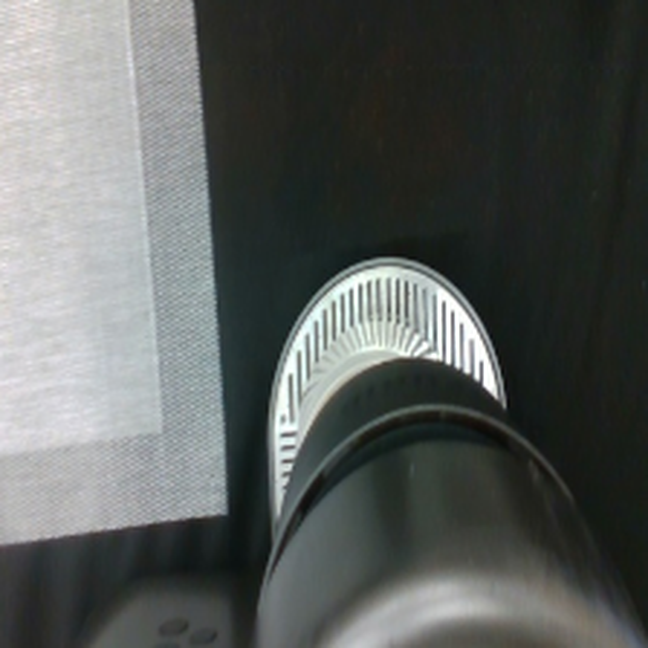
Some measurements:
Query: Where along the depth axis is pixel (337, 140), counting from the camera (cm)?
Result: 45.7 cm or so.
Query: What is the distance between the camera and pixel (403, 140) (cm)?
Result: 45.6 cm.
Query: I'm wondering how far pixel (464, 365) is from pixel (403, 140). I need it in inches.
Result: About 4.1 in apart.
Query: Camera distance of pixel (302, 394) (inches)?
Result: Somewhere near 17.5 in.
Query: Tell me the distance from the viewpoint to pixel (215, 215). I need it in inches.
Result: Somewhere near 18.3 in.
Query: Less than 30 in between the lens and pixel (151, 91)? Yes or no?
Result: yes
